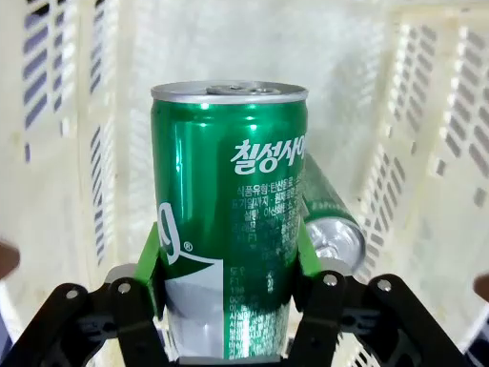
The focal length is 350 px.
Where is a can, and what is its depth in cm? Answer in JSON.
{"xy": [228, 137], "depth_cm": 9.4}
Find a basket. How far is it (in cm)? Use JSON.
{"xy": [394, 13], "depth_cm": 26.4}
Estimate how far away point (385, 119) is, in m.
0.29
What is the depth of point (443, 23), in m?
0.20
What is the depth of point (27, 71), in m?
0.13
